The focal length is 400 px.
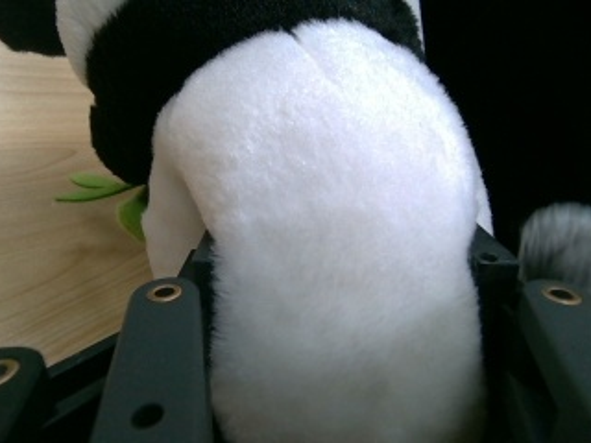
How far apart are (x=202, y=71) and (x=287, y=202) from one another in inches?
1.39

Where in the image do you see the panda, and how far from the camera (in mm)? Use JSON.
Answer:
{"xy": [338, 229], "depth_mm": 75}

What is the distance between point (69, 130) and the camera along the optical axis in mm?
238

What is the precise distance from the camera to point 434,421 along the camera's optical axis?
72 mm

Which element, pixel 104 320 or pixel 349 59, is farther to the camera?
pixel 104 320

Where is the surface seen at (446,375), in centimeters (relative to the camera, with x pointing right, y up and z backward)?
(2.7, -2.8, -7.2)

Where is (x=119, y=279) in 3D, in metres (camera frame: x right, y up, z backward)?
(-0.087, -0.029, -0.197)

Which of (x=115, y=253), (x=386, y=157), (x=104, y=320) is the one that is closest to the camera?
(x=386, y=157)

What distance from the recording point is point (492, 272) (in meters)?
0.075

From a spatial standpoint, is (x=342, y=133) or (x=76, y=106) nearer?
(x=342, y=133)

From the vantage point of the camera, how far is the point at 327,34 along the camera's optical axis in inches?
3.27

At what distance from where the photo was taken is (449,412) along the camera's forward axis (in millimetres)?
72

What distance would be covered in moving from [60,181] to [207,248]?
0.171m

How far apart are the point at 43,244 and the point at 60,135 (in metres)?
0.077

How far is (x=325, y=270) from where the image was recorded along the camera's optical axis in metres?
0.074

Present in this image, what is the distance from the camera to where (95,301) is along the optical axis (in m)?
0.184

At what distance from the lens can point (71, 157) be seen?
0.743 ft
